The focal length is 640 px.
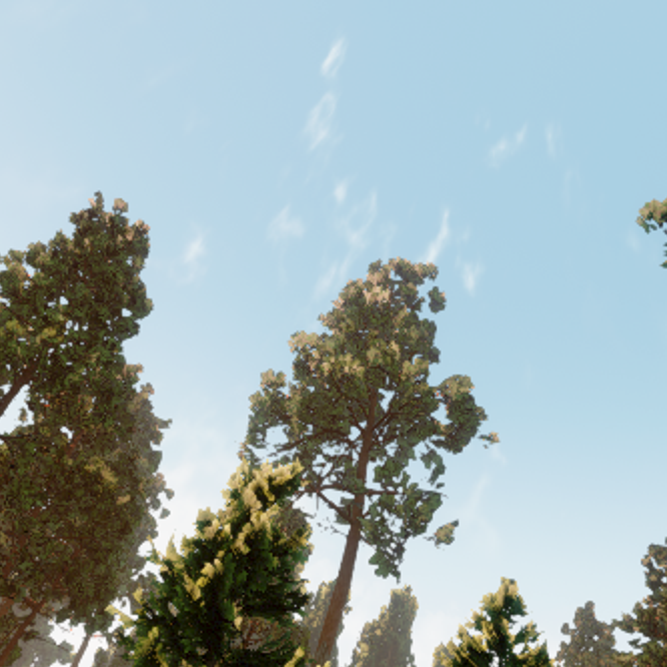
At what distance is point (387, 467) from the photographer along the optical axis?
52.0 metres

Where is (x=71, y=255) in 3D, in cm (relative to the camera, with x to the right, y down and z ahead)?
(-1566, -428, 3985)

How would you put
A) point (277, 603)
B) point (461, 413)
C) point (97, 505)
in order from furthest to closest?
point (461, 413), point (97, 505), point (277, 603)

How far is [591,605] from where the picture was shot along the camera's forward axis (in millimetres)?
68903

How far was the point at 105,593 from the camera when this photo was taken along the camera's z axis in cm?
4301

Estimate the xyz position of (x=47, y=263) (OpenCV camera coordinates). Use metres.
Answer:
(-15.90, -3.54, 37.04)

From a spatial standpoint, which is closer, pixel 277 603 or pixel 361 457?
pixel 277 603

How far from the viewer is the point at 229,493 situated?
1977 cm

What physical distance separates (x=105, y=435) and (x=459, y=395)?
2865 cm

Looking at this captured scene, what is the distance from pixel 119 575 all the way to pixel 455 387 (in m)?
36.7

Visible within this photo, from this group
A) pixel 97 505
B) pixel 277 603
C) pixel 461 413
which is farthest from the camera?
pixel 461 413

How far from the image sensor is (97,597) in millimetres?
42719

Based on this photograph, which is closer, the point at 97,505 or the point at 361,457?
the point at 97,505

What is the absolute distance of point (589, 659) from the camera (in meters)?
63.8

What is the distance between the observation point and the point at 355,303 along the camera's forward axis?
215 ft

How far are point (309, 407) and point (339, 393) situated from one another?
3.10m

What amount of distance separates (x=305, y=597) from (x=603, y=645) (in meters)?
60.8

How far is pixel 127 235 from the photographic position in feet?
139

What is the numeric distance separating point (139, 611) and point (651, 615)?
42498 millimetres

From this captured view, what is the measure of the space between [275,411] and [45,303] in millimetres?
25431

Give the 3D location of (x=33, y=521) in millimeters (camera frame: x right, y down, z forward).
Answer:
(-16861, 10847, 35488)

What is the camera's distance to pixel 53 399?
38715mm
